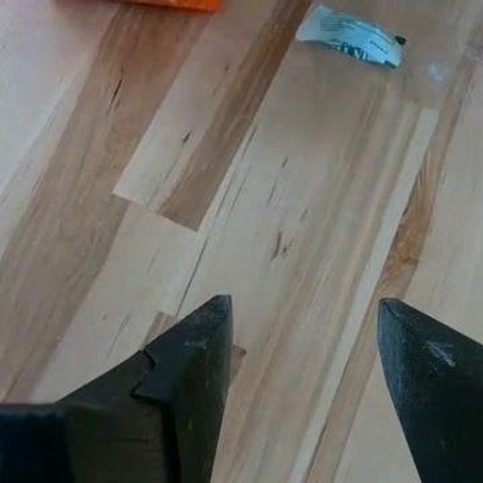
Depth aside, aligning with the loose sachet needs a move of 30 mm to the right and 81 mm up.
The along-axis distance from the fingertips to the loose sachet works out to 154 mm.
